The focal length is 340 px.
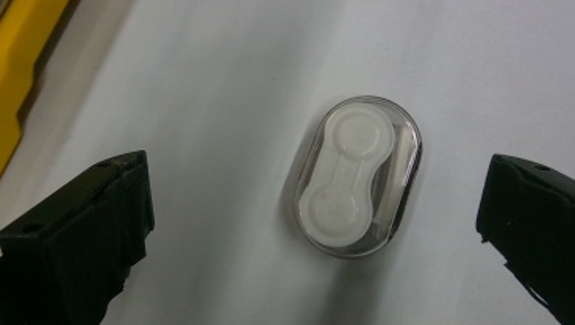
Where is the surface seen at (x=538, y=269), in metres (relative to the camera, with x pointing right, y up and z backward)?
(0.054, -0.023, -0.074)

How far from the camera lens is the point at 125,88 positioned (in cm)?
16.1

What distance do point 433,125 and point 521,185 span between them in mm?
75

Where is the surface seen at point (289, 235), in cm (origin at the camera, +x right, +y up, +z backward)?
(0.1, -3.0, -14.3)

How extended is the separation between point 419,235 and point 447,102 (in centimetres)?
6.0

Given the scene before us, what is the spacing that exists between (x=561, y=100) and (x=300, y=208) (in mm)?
123

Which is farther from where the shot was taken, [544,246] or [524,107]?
[524,107]

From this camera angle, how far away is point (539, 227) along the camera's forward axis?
0.073 m

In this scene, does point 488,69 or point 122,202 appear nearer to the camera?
point 122,202

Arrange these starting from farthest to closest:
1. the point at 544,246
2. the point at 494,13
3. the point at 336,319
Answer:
the point at 494,13
the point at 336,319
the point at 544,246

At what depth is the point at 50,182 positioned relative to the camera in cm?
15.5

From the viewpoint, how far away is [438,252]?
13.8 centimetres

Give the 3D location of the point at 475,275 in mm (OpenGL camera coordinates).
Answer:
(75, -45, -136)

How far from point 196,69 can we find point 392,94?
0.093 metres

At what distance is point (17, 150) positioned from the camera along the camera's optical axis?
15.9cm

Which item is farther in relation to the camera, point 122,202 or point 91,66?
point 91,66

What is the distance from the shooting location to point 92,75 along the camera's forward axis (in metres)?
0.164

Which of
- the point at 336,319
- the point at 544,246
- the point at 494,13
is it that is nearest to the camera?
the point at 544,246

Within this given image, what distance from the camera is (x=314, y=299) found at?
0.138 metres

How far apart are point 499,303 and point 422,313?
0.030 m

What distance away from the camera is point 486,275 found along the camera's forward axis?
0.445 ft

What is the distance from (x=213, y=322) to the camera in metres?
0.139

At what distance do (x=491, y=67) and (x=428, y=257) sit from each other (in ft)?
0.291
